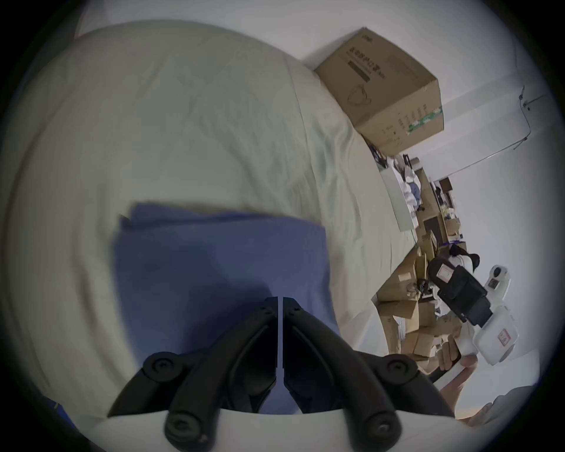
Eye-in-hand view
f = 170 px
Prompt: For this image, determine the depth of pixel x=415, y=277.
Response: The camera is 100.6 centimeters from pixel x=415, y=277.

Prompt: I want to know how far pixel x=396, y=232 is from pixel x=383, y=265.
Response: Looks like 24.1 centimeters.

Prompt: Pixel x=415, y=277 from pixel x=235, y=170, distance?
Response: Straight line: 145.0 centimeters.

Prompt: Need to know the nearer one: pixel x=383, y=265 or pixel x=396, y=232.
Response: Pixel x=383, y=265 is the nearer one.

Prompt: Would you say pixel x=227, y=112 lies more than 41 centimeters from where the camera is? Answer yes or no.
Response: no

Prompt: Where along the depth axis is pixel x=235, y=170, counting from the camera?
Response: The camera is 19.3 centimeters from pixel x=235, y=170.

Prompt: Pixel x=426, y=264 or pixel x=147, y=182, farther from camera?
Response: pixel x=426, y=264

